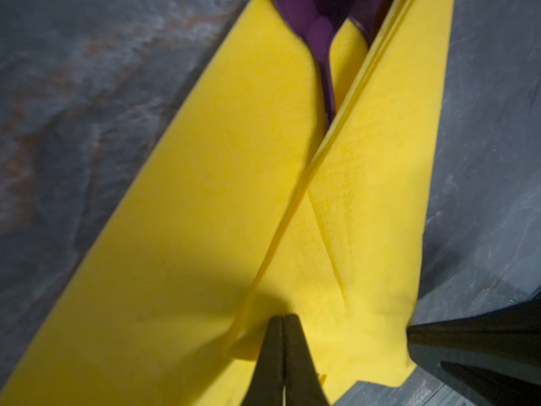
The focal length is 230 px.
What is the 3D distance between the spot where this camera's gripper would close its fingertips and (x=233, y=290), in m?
0.028

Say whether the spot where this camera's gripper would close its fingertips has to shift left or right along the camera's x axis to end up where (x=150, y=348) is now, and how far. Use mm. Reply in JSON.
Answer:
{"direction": "left", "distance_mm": 43}

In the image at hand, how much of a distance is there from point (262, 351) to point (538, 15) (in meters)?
0.206

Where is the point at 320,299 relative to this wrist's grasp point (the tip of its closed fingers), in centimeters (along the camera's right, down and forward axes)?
(1.9, -1.0, 0.4)

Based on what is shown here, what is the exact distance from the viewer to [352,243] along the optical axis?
97mm

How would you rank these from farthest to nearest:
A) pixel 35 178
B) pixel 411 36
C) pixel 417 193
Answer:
pixel 417 193 → pixel 411 36 → pixel 35 178

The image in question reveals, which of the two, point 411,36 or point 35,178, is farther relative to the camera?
point 411,36

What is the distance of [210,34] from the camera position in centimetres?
6.1

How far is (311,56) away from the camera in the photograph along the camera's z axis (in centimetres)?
7.0

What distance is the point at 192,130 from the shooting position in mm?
65

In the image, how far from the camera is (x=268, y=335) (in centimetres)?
8.1

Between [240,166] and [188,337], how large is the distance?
0.197ft

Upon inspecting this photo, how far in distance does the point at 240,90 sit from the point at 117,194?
0.044 metres

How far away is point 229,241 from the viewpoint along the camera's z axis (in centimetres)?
7.8

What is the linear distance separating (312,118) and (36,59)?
0.229 feet

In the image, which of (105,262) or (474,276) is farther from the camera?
(474,276)

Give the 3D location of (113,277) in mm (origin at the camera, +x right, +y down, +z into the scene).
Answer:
(-45, 20, 68)

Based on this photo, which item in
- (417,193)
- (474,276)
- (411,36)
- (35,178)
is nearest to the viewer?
(35,178)

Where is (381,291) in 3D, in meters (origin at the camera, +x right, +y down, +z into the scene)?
(0.056, 0.041, 0.112)

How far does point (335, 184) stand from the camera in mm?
87

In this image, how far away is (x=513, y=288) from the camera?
0.228 m

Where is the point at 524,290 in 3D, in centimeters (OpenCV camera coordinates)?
(28.8, 9.2, 24.6)

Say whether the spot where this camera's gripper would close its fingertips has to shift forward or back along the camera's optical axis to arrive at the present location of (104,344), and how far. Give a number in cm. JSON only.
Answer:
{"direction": "back", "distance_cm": 2.2}

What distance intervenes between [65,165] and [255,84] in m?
0.053

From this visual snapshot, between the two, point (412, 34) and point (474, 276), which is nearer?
point (412, 34)

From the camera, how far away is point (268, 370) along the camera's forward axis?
6.6 cm
